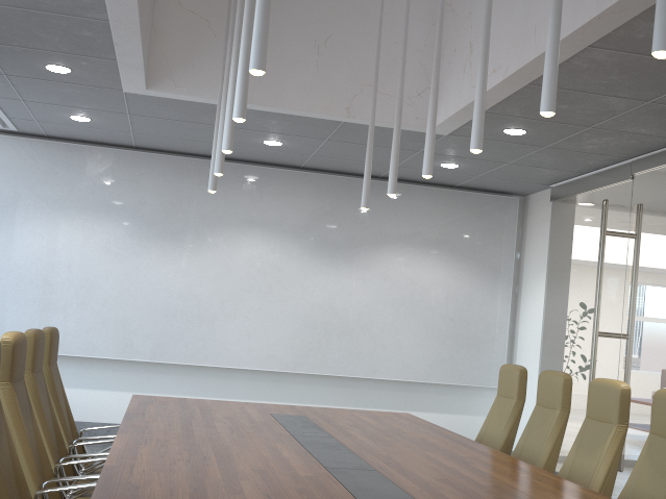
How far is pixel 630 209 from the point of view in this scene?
30.1 feet

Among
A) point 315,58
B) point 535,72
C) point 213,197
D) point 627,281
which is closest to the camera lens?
point 535,72

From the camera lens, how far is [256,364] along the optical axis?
36.7 ft

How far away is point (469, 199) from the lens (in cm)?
1179

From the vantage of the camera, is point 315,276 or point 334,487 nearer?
point 334,487

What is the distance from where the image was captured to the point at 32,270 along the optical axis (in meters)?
10.8

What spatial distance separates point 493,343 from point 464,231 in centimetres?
148

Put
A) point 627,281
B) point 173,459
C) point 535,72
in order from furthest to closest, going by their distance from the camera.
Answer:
point 627,281
point 535,72
point 173,459

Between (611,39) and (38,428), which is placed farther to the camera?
(611,39)

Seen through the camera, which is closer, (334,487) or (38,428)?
(334,487)

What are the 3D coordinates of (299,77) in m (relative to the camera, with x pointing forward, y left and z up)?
(8.44, 0.30, 1.55)

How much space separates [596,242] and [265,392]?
439 centimetres

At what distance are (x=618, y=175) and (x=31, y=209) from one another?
6.57m

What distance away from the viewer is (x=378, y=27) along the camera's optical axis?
8.60 metres

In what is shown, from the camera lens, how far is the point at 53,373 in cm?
643

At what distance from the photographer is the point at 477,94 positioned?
5.21 metres

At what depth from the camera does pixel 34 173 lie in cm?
1088

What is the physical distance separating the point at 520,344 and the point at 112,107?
5.83 metres

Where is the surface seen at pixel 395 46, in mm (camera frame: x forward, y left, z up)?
(8616, -581, 1873)

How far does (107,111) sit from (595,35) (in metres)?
5.28

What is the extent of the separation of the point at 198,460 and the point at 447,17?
5477 millimetres

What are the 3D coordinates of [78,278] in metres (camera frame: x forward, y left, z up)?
(10.88, 2.96, -0.34)

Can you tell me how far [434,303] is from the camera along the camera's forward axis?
11621mm
